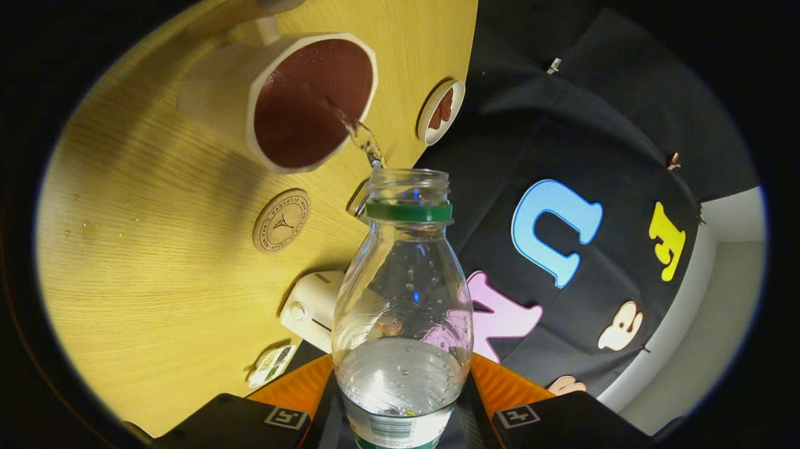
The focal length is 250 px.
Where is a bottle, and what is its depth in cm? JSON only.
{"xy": [401, 328], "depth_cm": 8.7}
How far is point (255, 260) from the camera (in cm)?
26.4
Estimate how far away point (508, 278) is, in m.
0.686
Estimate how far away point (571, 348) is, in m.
0.670
